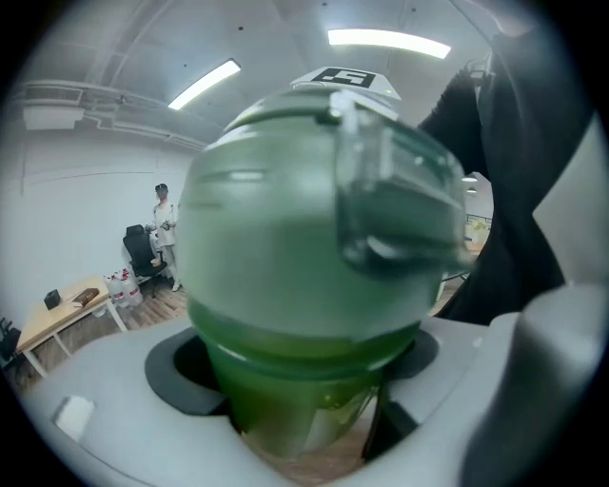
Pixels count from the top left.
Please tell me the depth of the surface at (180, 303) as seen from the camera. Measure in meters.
The camera is separated from the surface at (180, 303) by 1.75 metres.
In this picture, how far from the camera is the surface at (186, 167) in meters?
Looking through the camera, the surface at (186, 167) is about 2.62 metres away.
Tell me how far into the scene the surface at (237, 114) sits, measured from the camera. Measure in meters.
The surface at (237, 114) is at a depth of 2.77 metres.
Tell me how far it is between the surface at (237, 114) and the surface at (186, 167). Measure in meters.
The real-world distance between the surface at (237, 114) and the surface at (186, 167) is approximately 1.86 metres.
